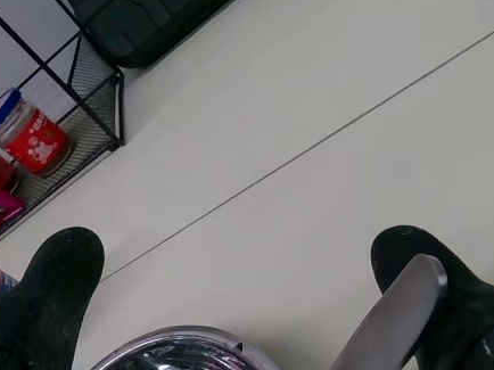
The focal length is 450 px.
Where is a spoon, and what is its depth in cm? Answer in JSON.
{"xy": [381, 344], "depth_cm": 7.8}
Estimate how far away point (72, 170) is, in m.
0.444
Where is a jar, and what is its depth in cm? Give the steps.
Location: (21, 129)
Opposite edges: (10, 153), (44, 115)
Size in pixels = sqrt((44 - 10)^2 + (153 - 115)^2) = 51 px
Real size ≈ 5.6 cm
Distance from the camera = focal length * real size / size in pixels = 450 * 5.6 / 51 = 49.4 cm
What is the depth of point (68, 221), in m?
0.393
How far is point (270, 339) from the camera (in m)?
0.186
